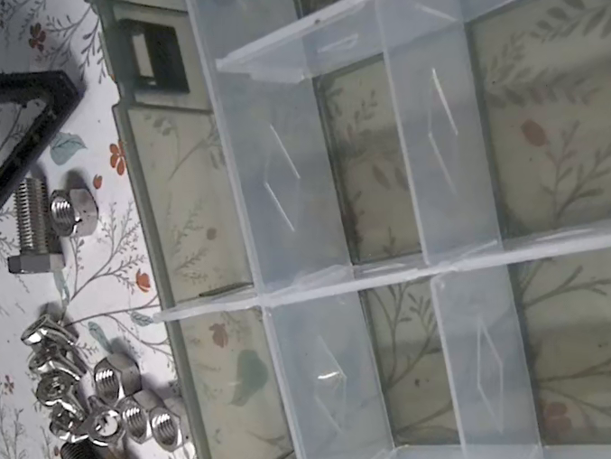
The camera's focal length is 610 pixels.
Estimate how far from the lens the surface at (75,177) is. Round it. approx. 0.36 meters
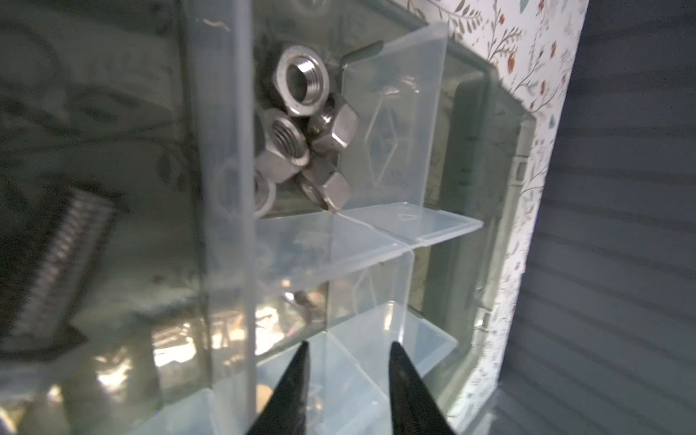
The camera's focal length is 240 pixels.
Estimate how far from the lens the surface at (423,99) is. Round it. approx. 0.09 meters
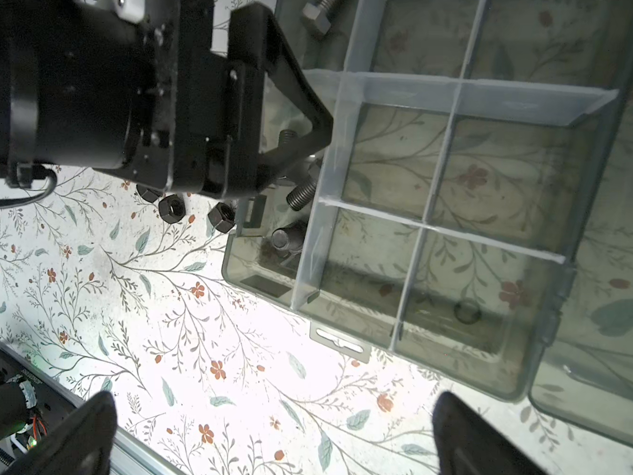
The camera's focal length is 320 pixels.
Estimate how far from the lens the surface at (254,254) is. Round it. approx. 0.27 meters
